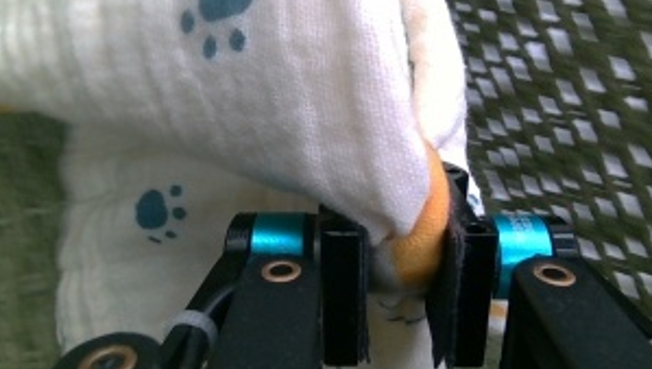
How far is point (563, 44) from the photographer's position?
0.482 feet

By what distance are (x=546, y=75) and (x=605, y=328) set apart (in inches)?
4.63

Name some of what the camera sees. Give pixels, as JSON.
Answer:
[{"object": "cloth", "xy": [240, 77]}]

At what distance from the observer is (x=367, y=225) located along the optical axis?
8.3cm

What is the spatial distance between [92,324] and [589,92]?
0.507 ft

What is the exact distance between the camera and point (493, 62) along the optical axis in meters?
0.175

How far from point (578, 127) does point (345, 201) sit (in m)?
0.108

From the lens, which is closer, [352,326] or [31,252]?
[352,326]

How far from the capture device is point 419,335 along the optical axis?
94 mm

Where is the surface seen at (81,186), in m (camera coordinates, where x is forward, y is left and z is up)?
(0.134, 0.068, -0.001)

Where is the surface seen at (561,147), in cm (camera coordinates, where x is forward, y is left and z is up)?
(15.9, -8.1, 1.3)

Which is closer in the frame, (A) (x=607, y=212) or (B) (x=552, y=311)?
(B) (x=552, y=311)

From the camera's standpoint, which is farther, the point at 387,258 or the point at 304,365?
the point at 387,258

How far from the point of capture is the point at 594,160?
0.489 ft

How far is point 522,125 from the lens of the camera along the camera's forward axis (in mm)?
172

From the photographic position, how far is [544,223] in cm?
8.2

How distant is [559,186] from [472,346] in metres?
0.102

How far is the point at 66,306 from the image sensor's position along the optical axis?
0.124m
